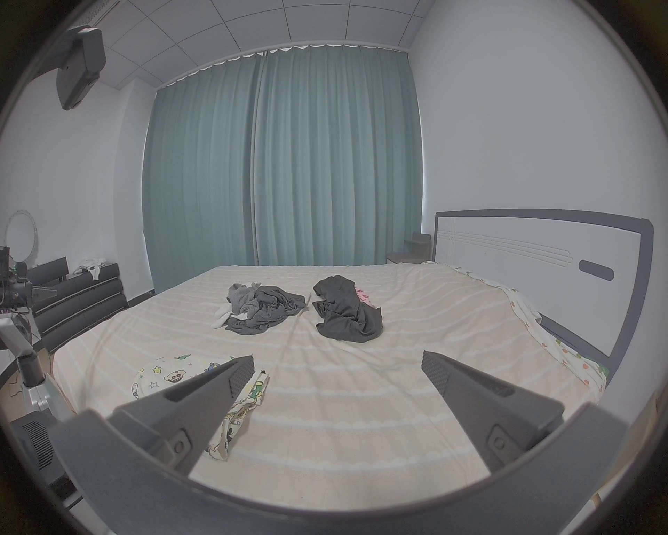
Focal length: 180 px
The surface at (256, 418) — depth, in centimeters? ~26.8 cm.
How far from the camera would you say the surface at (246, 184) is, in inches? ~62.9 in.
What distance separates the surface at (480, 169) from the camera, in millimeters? ~823 mm.
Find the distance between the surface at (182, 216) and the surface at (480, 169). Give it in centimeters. ~272.8 cm.
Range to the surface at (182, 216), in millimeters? ~1627 mm.
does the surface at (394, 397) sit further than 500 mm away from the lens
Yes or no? No.
